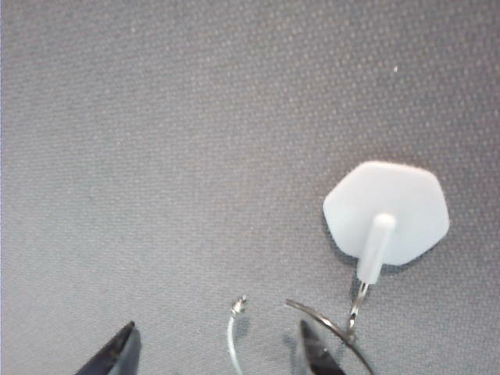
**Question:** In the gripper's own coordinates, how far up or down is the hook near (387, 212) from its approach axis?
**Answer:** up by 2.8 cm

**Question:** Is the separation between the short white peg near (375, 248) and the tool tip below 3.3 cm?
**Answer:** no

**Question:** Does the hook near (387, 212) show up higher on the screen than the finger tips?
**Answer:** yes

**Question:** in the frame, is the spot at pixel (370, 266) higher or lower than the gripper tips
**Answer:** higher

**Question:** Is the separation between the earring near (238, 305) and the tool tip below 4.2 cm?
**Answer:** yes

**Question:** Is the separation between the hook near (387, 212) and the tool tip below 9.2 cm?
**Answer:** yes

